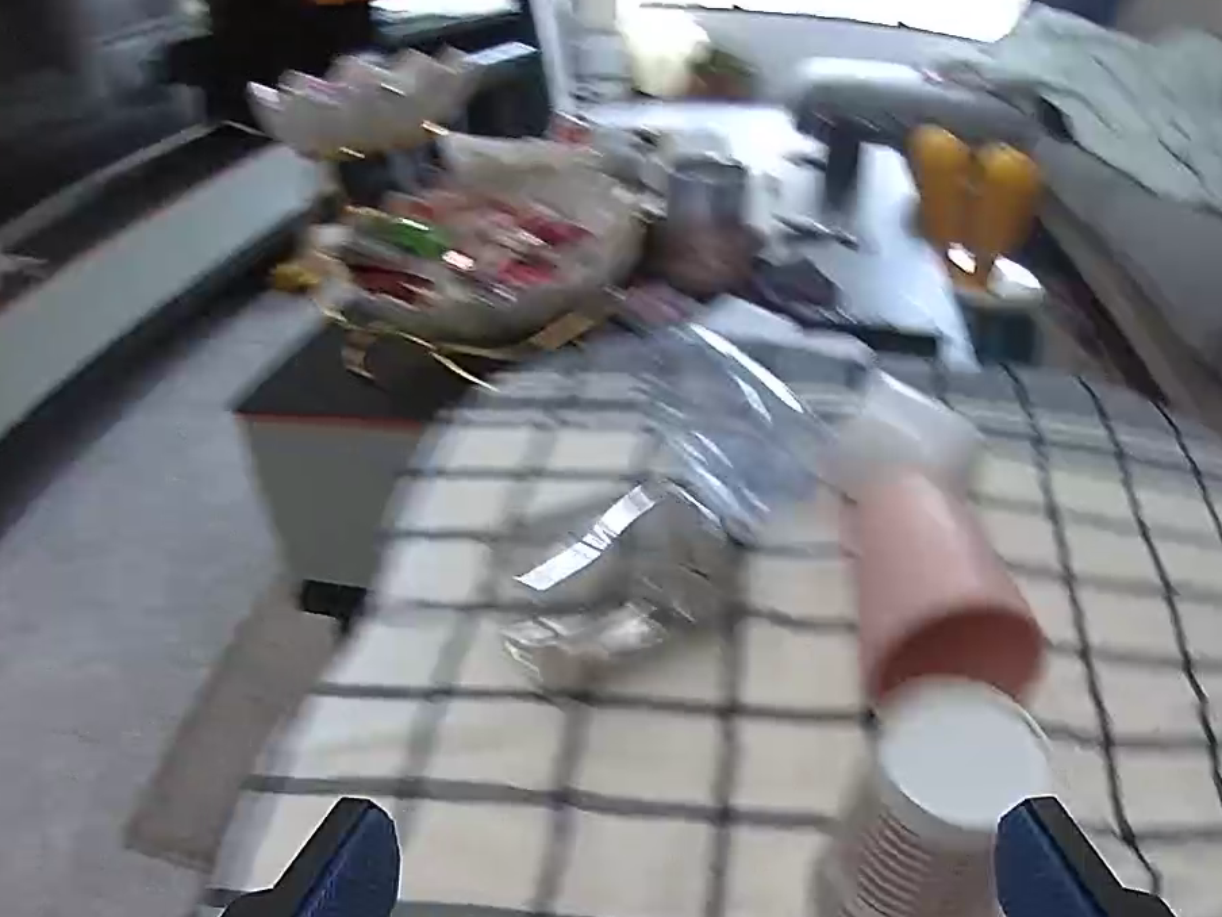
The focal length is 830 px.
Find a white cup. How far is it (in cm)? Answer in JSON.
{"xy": [905, 894], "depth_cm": 23.6}
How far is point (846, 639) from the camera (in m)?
0.377
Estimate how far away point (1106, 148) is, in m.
1.725
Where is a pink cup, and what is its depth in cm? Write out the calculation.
Position in the image: (911, 547)
Endpoints: (856, 599), (1011, 578)
Apparent size = sqrt((1011 - 856)^2 + (599 - 578)^2) = 156 px
True size: about 6.4 cm
Depth = focal length * true size / apparent size = 830 * 6.4 / 156 = 34.1 cm
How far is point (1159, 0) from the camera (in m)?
2.302
